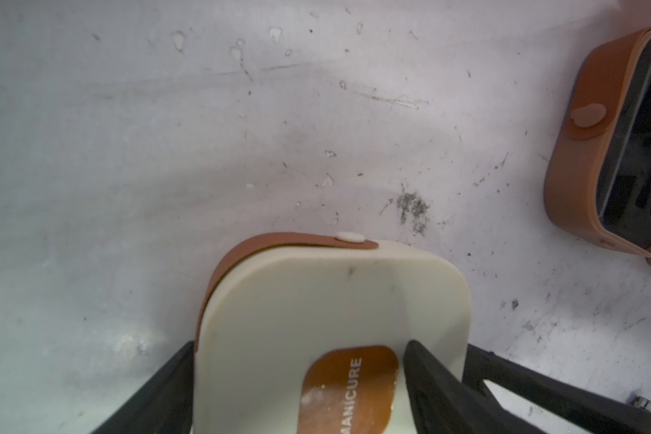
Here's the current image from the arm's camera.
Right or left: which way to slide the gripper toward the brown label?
Right.
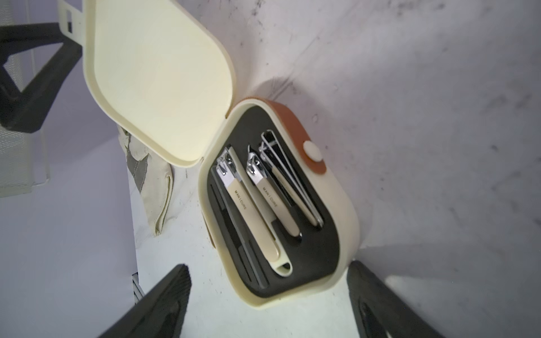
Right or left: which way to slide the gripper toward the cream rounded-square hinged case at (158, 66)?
Left.
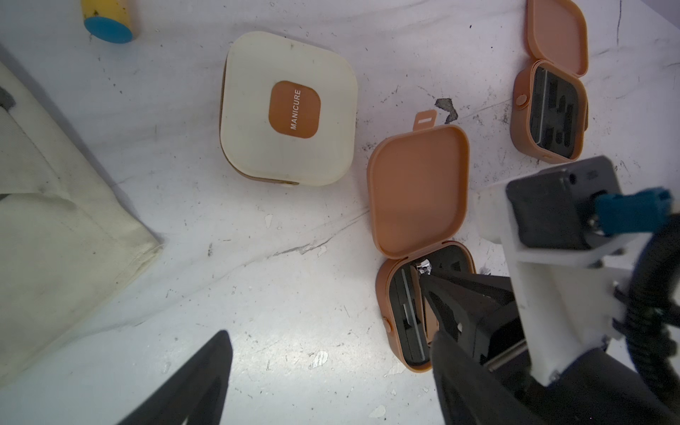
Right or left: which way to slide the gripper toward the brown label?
Left.
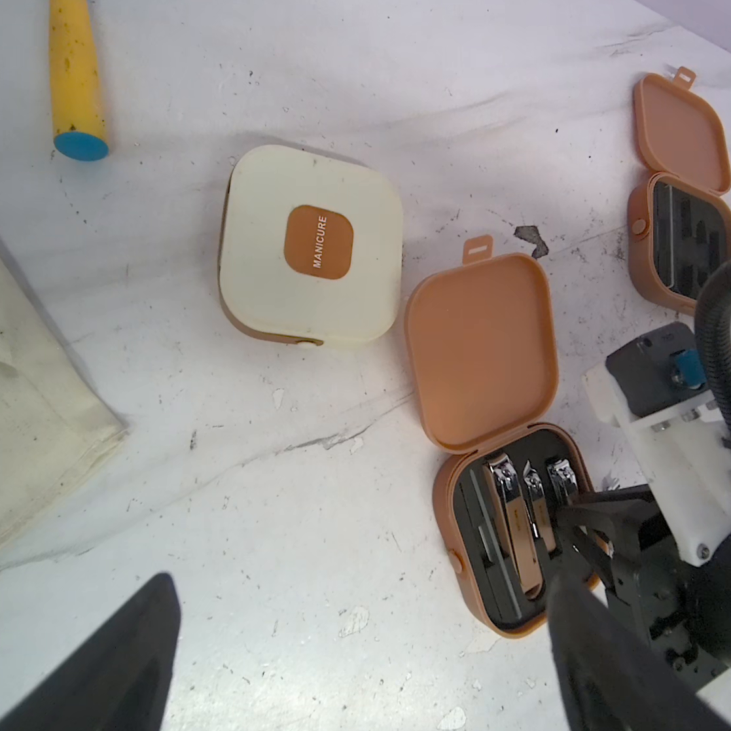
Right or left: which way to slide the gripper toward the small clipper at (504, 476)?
Right.
